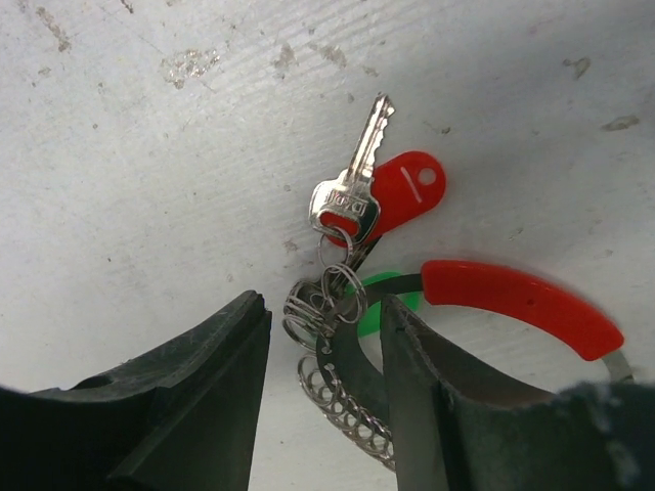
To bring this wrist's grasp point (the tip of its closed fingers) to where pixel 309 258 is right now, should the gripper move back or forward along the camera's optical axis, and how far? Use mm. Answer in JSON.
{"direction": "forward", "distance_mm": 26}

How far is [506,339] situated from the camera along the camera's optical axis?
0.575 ft

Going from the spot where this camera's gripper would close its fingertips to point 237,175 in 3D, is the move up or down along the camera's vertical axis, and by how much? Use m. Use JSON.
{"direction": "up", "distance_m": 0.045}

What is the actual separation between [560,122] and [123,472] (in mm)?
153

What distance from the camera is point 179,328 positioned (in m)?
0.20

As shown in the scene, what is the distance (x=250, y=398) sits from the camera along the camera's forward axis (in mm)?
119

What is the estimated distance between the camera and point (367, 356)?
186 mm

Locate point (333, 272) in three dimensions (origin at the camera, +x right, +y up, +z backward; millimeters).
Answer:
(2, -11, -173)

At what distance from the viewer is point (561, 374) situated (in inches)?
6.99

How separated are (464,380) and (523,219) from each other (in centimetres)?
10.0

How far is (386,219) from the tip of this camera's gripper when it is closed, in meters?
0.04

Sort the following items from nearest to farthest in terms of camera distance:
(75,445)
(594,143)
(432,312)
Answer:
(75,445) < (594,143) < (432,312)

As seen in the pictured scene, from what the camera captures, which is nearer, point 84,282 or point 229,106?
point 229,106

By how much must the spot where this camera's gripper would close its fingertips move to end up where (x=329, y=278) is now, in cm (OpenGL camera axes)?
(0.3, 0.6, -2.5)

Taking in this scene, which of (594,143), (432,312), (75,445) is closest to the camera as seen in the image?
(75,445)

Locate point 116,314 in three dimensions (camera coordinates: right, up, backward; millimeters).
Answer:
(-94, -31, -199)

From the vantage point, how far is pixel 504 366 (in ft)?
0.59

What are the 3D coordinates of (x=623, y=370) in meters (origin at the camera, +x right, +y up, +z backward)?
(0.119, -0.050, -0.172)

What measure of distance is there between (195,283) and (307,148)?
0.07 m

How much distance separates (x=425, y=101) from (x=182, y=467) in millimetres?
128

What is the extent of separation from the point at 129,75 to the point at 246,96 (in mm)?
44

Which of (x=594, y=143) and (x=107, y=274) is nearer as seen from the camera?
(x=594, y=143)

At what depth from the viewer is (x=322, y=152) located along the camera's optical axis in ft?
0.52

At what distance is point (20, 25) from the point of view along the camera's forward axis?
0.16 metres

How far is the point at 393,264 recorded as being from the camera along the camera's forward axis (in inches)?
6.73

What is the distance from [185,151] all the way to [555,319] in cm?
15.2

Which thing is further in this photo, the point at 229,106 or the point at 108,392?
the point at 229,106
